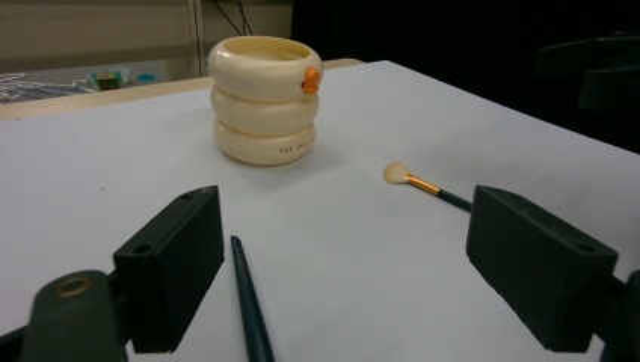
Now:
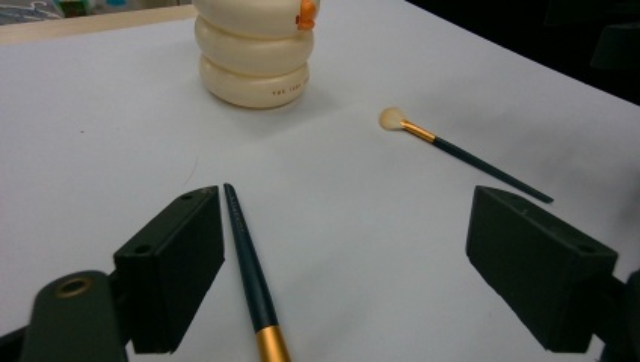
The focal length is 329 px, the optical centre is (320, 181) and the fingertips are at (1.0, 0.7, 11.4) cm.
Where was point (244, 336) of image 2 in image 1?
out of view
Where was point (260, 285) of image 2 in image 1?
[261, 336]
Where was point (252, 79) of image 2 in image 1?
[262, 138]
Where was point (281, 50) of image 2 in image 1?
[288, 112]
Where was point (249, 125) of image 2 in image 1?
[258, 181]
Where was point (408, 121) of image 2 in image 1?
[412, 175]
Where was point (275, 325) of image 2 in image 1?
out of view
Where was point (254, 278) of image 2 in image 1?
[256, 330]
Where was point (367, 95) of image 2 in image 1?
[371, 152]
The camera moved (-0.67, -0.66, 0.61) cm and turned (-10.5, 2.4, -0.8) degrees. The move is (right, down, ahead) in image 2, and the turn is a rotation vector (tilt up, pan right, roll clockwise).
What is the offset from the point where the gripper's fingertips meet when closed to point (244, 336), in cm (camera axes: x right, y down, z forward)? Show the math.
Same point in image 1: out of view, so can't triangulate
Depth ≈ 16.4 cm
Right of the camera = (x - centre x) · depth / focal length = (244 - 320) · 16.4 / 329 = -3.8 cm
Down from the camera = (y - centre y) · depth / focal length = (336 - 181) · 16.4 / 329 = 7.7 cm
Offset = (right, down, depth) - fingertips = (-3.8, 7.7, 16.4) - (1.0, 0.7, 11.4) = (-4.8, 7.0, 5.0) cm
Between the fingers? no
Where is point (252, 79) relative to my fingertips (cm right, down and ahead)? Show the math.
Same point in image 1: (262, 138)
Lens distortion: small
With the camera's turn undone = (262, 138) rotated by (10.5, -2.4, 0.8) degrees = (246, 73)
Disparity in x = 246 - 252 = -6 px, too small to triangulate
Depth ≈ 27.4 cm
Right of the camera = (x - centre x) · depth / focal length = (252 - 320) · 27.4 / 329 = -5.7 cm
Down from the camera = (y - centre y) · depth / focal length = (79 - 181) · 27.4 / 329 = -8.5 cm
Offset = (right, down, depth) - fingertips = (-5.7, -8.5, 27.4) - (1.0, 0.7, 11.4) = (-6.7, -9.2, 16.0) cm
Between the fingers? no
